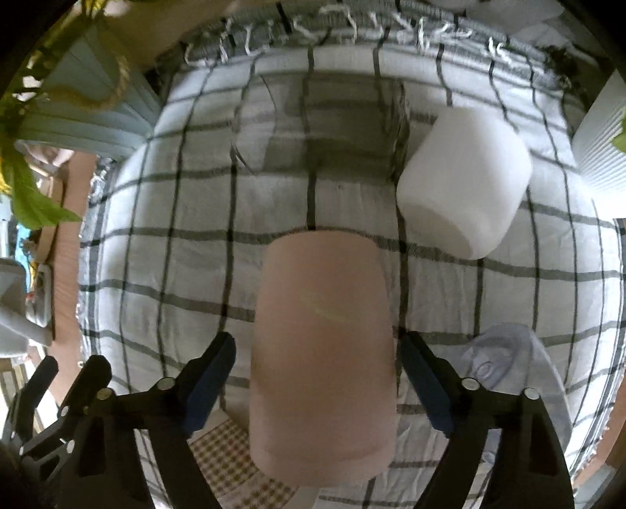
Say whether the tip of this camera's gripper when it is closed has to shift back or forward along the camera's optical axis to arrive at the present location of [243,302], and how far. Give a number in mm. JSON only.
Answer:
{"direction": "forward", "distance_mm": 26}

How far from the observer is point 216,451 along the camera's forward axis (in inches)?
4.17

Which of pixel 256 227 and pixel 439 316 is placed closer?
pixel 439 316

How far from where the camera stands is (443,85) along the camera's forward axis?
0.475 feet

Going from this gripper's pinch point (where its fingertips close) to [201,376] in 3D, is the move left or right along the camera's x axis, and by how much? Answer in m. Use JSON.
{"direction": "left", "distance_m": 0.042}

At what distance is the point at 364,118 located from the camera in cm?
15.1

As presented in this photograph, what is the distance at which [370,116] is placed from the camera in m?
0.151

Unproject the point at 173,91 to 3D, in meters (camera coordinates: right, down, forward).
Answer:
(-0.173, -0.216, 0.194)

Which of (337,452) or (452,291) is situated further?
(452,291)

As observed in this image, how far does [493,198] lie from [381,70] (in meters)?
0.161

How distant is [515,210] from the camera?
9.2 centimetres

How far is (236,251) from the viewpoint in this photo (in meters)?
0.160

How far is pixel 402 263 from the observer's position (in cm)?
14.2

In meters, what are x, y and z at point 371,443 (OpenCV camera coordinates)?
(0.022, 0.068, 0.074)

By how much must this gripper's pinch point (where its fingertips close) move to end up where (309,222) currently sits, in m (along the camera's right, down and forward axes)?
(-0.006, -0.066, 0.024)

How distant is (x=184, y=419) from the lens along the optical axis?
5.5 centimetres

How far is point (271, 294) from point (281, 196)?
3.27 inches

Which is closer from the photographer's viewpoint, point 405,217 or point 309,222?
point 405,217

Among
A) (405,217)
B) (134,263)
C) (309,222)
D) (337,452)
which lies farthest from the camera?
(134,263)

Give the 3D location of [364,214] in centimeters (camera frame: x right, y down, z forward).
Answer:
(3.1, -3.4, 14.8)

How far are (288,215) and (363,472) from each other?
150 mm

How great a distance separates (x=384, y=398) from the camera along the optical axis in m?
0.085

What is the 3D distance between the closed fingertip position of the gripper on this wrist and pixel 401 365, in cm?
5.7

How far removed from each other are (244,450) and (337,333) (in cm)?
11.4

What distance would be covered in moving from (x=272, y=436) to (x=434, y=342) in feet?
0.358

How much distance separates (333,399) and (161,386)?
0.063 m

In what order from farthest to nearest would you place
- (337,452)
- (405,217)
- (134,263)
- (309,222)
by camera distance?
(134,263) → (309,222) → (405,217) → (337,452)
